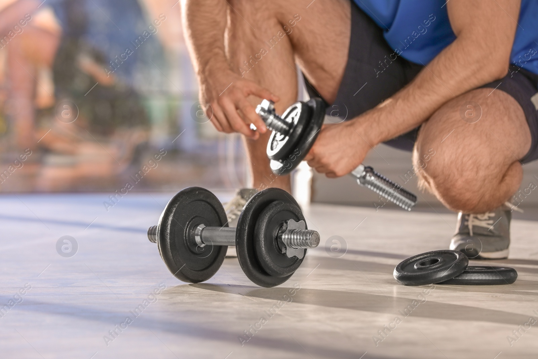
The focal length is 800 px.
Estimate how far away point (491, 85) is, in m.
1.641
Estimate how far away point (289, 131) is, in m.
1.464
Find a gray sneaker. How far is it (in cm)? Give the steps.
Pixel: (484, 234)
Endpoints: (450, 248), (521, 210)
Size in the image = √((521 − 450)² + (248 − 210)²) = 81 px
True size ≈ 16.9 cm
Depth = focal length × true size ÷ size in the image = 800 × 16.9 ÷ 81 = 166.9 cm
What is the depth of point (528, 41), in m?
1.660
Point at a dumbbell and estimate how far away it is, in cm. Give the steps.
Pixel: (252, 237)
Endpoints: (147, 234), (318, 238)
Size in the image = √((318 − 147)² + (238 − 234)²) = 171 px
True size ≈ 28.9 cm
Depth = focal length × true size ÷ size in the image = 800 × 28.9 ÷ 171 = 135.2 cm
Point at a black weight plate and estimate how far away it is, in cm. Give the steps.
Pixel: (251, 236)
Endpoints: (253, 281), (261, 191)
Size in the image = √((261 − 253)² + (281 − 191)²) = 90 px
True size ≈ 14.8 cm
Depth = focal length × true size ÷ size in the image = 800 × 14.8 ÷ 90 = 131.6 cm
